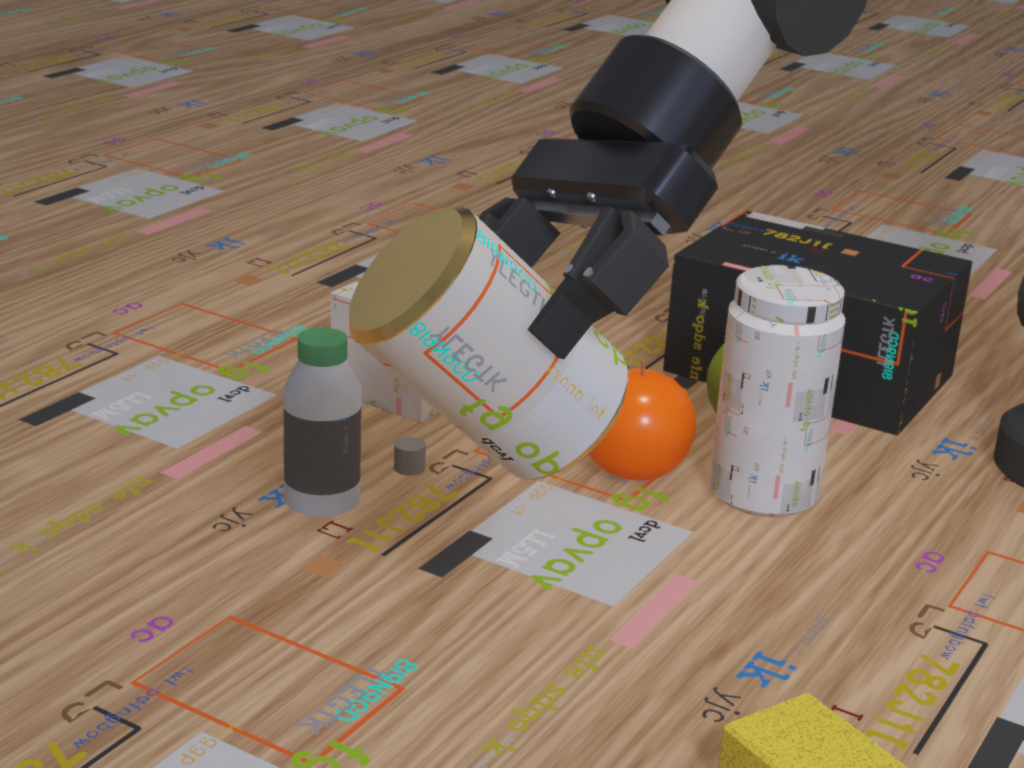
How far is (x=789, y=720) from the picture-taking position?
783 millimetres

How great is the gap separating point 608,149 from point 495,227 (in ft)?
0.226

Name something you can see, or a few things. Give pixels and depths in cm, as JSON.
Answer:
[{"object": "cap", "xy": [409, 456], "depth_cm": 106.4}, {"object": "jar", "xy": [777, 390], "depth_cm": 100.0}]

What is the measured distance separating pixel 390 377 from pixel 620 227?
468mm

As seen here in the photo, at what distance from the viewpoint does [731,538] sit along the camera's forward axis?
39.99 inches

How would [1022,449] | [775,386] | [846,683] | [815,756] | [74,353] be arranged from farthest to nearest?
[74,353] > [1022,449] > [775,386] > [846,683] > [815,756]

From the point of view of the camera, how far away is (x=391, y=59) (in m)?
2.091

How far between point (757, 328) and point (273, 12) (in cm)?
148.3

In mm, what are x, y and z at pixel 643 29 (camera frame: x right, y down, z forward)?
(186, -503, 2327)

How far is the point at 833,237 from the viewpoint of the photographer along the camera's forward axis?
4.114ft

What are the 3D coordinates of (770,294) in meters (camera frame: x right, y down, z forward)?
(0.156, -0.054, 0.989)

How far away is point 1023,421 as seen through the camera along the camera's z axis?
111.0 cm

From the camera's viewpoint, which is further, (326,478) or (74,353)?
(74,353)

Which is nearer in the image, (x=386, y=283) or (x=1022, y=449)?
(x=386, y=283)

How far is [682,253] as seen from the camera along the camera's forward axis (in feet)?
3.950

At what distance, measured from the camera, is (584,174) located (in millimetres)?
726

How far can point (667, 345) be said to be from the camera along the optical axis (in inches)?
48.52

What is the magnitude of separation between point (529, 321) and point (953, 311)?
61.1 centimetres
